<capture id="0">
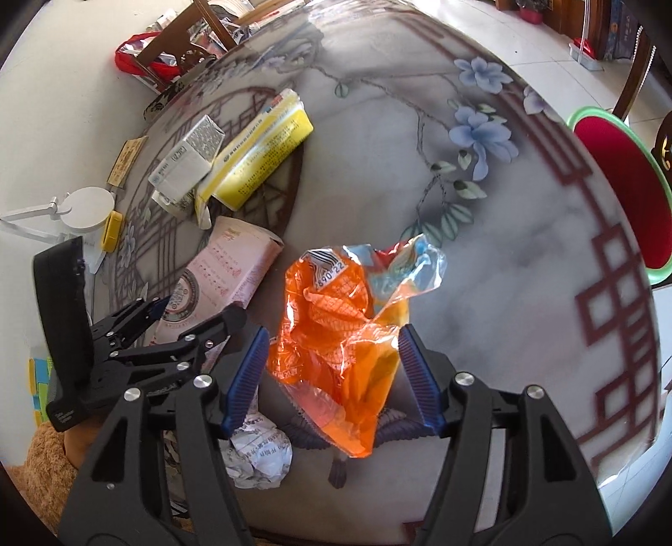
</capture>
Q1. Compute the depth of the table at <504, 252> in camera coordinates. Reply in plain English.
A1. Approximately 0.141 m.

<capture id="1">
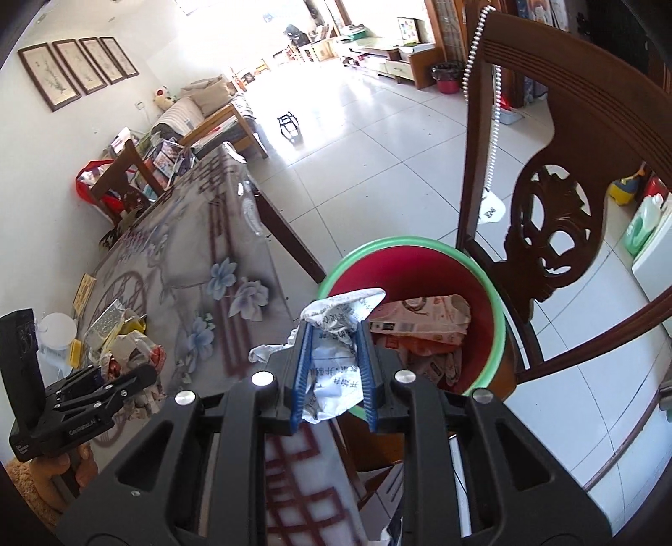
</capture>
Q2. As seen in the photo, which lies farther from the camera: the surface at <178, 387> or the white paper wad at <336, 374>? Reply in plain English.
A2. Looks like the surface at <178, 387>.

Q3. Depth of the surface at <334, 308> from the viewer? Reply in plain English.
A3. Around 0.118 m.

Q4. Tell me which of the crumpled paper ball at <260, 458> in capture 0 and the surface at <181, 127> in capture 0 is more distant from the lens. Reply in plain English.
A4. The surface at <181, 127> in capture 0 is deeper.

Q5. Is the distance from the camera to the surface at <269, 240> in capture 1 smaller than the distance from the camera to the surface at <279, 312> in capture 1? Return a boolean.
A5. False

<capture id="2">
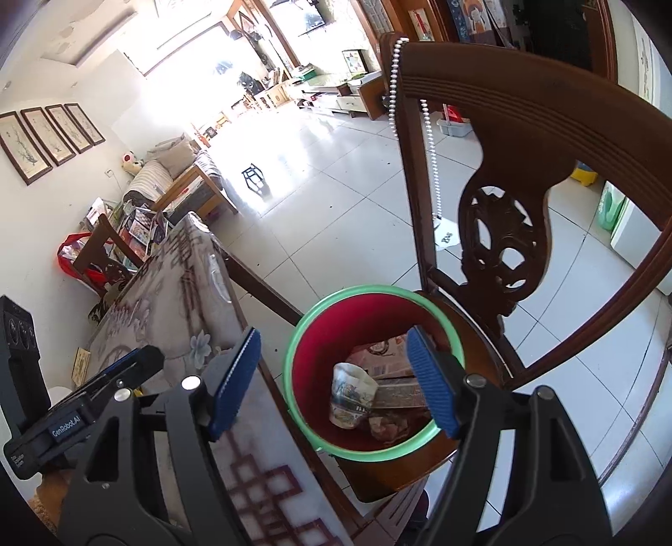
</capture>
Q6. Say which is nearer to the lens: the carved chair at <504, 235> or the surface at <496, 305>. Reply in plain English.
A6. It's the carved chair at <504, 235>.

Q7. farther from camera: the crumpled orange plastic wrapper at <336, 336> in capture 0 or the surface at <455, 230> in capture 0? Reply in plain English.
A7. Farther: the surface at <455, 230> in capture 0

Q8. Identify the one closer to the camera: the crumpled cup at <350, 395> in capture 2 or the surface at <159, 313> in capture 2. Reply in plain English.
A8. The crumpled cup at <350, 395> in capture 2 is closer to the camera.

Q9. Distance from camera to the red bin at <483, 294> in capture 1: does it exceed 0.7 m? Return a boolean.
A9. False

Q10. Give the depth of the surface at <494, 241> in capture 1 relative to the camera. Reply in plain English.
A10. Its depth is about 0.965 m.

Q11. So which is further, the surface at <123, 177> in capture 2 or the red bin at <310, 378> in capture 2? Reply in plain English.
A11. It's the surface at <123, 177> in capture 2.

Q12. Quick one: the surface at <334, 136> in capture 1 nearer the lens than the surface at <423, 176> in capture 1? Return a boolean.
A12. False

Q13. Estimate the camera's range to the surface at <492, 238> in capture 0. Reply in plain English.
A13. That's 0.146 m.

